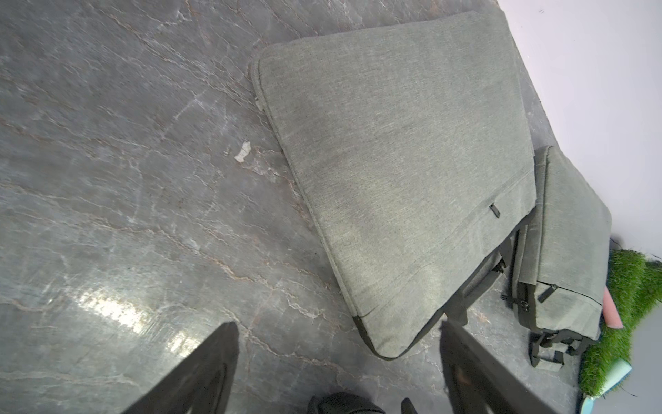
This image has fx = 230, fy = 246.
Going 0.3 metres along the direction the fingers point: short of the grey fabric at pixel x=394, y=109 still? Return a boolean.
false
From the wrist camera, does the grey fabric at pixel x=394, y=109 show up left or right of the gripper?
Pretty sure it's right.
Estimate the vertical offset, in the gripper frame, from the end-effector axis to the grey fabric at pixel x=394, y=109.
You'd move 0.062 metres up.
